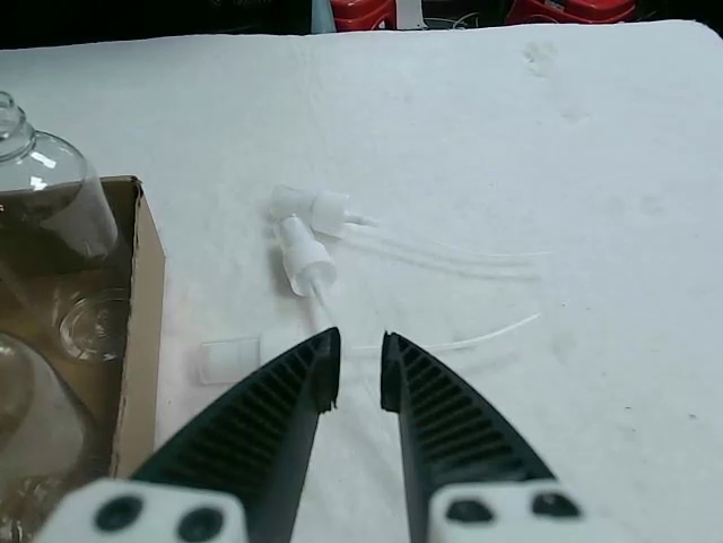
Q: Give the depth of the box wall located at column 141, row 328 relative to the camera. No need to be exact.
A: 19 cm
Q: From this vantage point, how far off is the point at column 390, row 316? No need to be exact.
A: 24 cm
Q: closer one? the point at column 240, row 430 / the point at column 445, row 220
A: the point at column 240, row 430
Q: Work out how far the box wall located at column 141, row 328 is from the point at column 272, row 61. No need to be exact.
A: 26 cm
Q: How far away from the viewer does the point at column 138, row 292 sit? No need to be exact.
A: 19 cm
